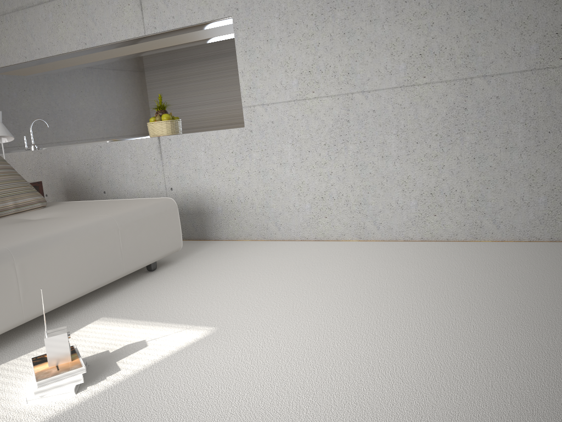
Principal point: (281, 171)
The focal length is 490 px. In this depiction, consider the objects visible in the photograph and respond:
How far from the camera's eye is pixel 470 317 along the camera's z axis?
2.32 metres

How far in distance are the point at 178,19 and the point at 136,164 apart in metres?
1.45

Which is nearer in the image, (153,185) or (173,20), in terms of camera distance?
(173,20)

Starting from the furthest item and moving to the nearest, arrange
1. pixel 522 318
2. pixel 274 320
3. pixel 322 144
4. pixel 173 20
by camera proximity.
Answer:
pixel 173 20, pixel 322 144, pixel 274 320, pixel 522 318

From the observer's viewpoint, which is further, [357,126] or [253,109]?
[253,109]

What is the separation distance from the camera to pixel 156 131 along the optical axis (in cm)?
497

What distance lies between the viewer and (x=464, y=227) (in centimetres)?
360

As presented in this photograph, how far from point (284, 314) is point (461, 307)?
91 cm

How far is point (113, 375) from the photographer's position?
2127 millimetres

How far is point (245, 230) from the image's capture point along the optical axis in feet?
14.4

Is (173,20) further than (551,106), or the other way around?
(173,20)

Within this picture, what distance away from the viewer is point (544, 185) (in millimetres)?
3347

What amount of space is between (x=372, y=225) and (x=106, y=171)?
2.77 meters

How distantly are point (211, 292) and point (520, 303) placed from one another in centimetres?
177

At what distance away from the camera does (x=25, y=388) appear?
2.09 meters

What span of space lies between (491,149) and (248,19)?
2196mm

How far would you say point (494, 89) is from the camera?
3.39 meters

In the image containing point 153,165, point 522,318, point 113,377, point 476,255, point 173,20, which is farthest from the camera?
point 153,165

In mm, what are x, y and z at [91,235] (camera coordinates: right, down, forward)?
(-1197, 400, 3071)

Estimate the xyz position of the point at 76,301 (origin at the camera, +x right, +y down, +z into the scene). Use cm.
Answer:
(-135, 85, 319)

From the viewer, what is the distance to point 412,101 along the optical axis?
3.63 metres

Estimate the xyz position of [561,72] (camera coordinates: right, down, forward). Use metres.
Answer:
(1.86, -0.66, 3.21)

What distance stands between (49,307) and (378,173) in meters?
2.45
